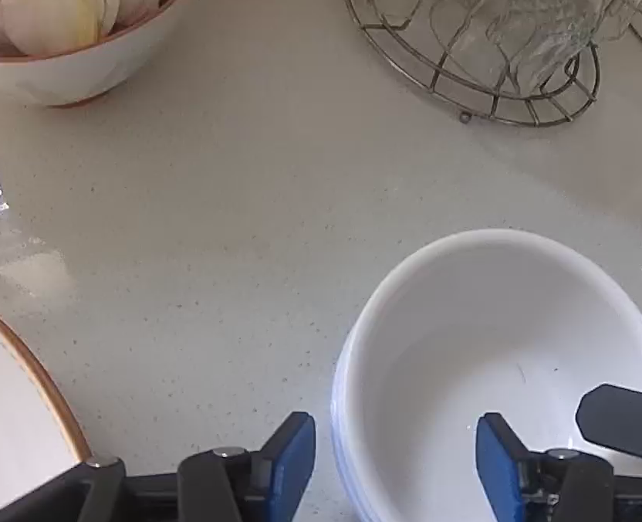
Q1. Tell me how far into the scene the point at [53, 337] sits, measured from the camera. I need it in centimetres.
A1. around 20.5 centimetres

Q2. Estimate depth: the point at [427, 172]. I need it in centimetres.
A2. around 27.2 centimetres

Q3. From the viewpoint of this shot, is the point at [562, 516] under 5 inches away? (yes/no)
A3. yes

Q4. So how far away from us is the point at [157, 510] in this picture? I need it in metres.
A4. around 0.096 metres

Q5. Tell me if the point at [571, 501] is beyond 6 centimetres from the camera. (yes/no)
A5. yes

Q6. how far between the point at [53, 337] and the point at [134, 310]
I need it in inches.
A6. around 1.4 inches

